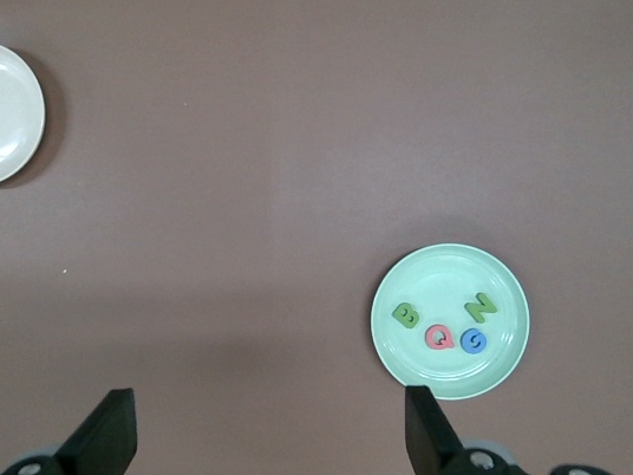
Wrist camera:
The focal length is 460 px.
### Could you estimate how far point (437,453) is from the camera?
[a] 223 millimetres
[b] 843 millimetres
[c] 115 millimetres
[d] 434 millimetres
c

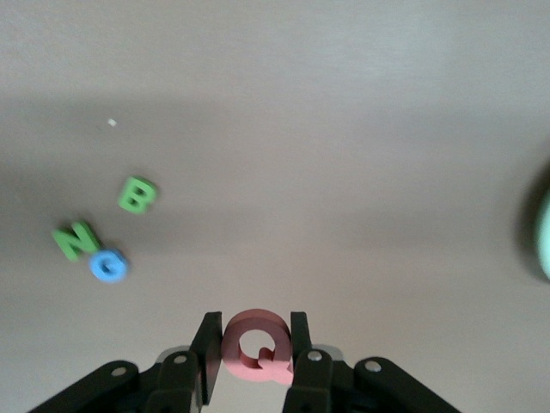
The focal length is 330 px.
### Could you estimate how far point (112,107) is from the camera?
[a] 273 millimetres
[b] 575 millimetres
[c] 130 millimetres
a

